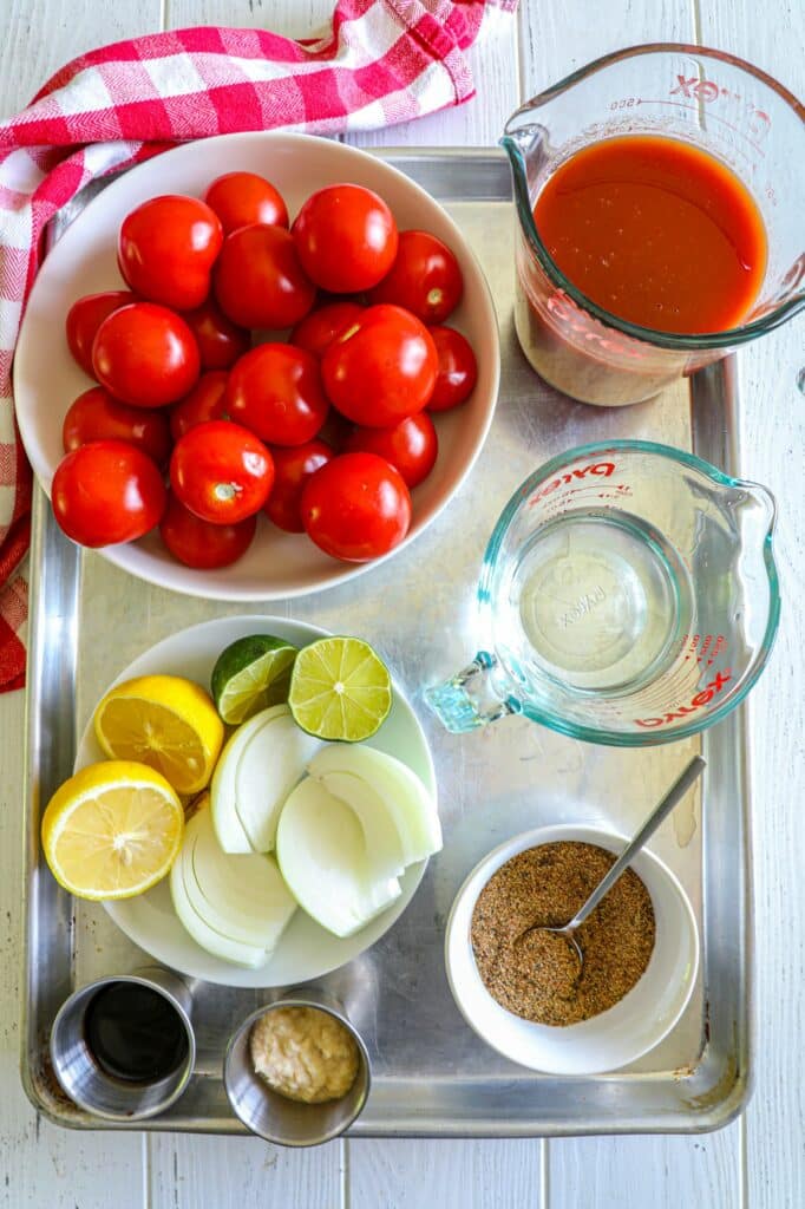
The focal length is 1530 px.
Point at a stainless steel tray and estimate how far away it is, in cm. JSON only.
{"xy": [471, 782], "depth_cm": 71.8}
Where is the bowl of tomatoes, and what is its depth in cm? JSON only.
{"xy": [254, 367], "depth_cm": 66.3}
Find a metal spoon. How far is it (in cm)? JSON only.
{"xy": [626, 857], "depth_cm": 68.1}
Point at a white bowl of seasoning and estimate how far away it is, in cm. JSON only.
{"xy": [600, 1027], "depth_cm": 69.7}
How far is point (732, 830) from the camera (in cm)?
71.7
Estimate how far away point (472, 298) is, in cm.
69.5
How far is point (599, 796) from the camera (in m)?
0.718
